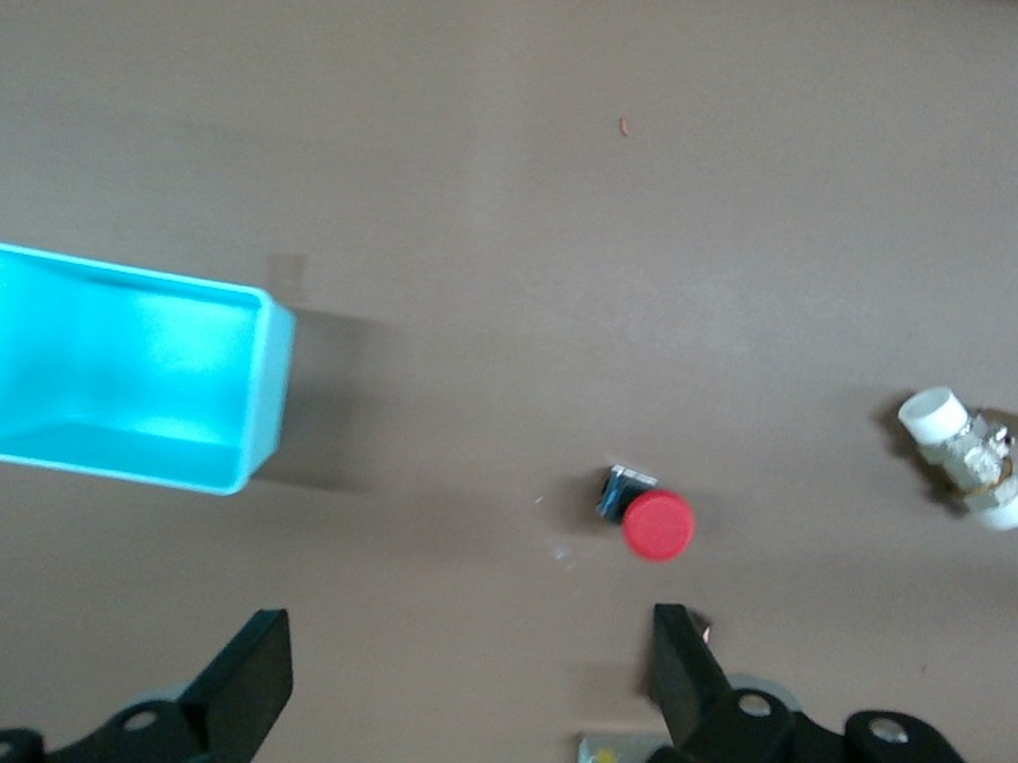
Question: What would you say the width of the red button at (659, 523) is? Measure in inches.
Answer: 1.6 in

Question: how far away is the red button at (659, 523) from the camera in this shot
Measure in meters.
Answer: 0.342 m

